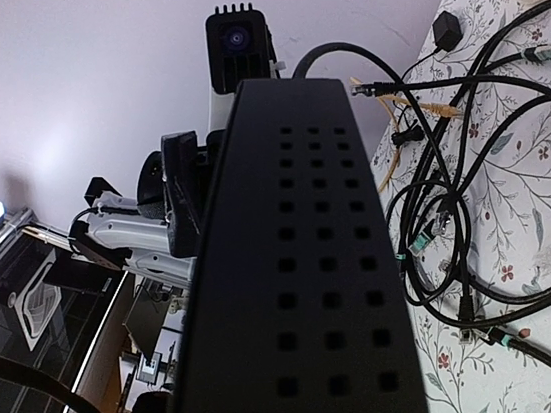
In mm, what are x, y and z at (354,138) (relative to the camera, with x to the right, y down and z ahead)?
(16, -14, 66)

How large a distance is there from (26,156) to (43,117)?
0.126 m

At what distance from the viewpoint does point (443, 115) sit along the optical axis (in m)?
0.346

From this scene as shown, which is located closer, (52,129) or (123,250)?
(123,250)

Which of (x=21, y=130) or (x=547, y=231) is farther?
(x=21, y=130)

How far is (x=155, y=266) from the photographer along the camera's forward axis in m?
0.465

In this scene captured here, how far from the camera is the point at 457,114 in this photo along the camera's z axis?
335 mm

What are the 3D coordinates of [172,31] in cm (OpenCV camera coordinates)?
(-18.4, -30.4, 52.5)

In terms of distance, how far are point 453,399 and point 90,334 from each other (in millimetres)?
5924

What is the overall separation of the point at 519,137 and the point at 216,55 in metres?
0.263

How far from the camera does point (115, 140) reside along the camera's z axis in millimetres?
640

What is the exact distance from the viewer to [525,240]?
0.220m

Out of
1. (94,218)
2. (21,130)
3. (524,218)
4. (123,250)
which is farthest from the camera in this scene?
(21,130)

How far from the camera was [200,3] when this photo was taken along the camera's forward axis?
499 mm

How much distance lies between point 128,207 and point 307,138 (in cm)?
36.6

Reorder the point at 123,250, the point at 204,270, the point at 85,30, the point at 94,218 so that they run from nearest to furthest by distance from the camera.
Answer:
1. the point at 204,270
2. the point at 94,218
3. the point at 123,250
4. the point at 85,30

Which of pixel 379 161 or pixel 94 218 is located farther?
pixel 379 161

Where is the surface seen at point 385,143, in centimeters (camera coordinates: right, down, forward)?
(18.5, -10.6, 54.7)

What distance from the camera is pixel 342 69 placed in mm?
569

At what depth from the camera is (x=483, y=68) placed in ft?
1.005

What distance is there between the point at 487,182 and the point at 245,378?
0.324 m

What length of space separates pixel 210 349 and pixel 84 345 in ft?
19.157

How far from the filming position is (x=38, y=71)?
0.552 m
